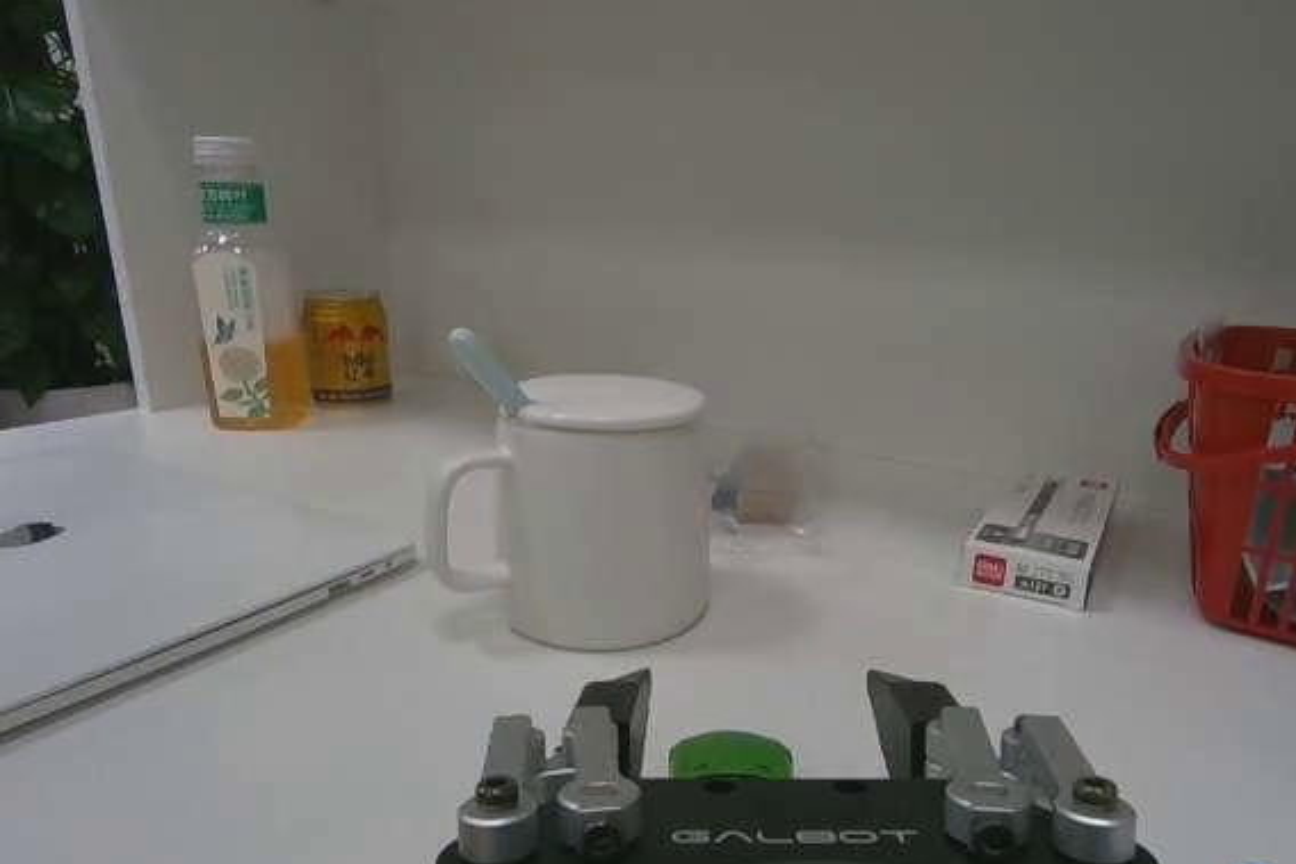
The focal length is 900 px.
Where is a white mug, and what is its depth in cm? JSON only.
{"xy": [601, 568], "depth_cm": 34.6}
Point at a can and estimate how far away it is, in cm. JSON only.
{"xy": [347, 329], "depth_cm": 70.0}
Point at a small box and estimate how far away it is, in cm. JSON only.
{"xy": [1032, 545], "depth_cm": 41.8}
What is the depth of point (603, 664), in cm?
34.7
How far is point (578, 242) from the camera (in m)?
0.727
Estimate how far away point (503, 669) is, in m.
0.342
